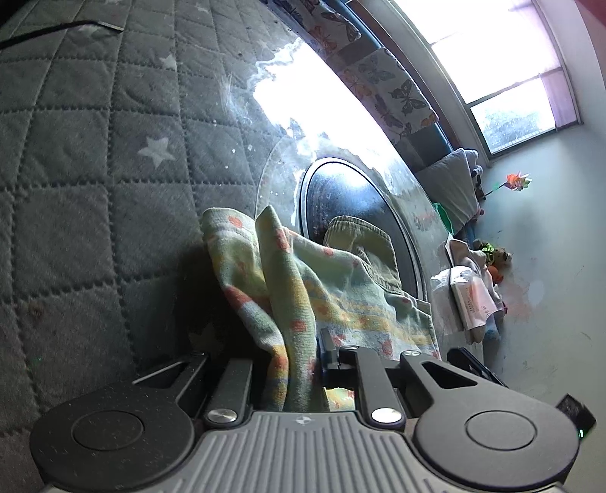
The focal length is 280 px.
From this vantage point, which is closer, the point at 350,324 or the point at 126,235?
the point at 126,235

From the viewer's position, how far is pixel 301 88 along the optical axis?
12.29 inches

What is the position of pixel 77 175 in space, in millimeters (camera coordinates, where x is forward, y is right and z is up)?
(103, -116, 47)

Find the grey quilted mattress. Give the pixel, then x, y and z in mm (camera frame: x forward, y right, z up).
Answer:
[95, 171], at (111, -110, 50)

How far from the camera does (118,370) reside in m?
0.10

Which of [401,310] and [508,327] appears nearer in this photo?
[401,310]

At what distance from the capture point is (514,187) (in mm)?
1846

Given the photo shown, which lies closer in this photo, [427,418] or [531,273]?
[427,418]

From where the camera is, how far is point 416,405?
0.237 ft

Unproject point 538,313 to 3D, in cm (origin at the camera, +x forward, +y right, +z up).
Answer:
(140.5, 159.4, -31.9)

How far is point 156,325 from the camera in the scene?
0.392ft

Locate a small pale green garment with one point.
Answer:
(303, 288)

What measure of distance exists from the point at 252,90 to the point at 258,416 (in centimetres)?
27.5

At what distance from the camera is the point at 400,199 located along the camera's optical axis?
44.0 centimetres

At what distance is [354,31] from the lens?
120.6 centimetres

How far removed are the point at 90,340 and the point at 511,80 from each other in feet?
10.70

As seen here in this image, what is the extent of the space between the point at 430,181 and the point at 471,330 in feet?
4.93

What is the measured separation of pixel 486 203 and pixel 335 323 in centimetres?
274.7

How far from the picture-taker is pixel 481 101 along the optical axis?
201.6 cm
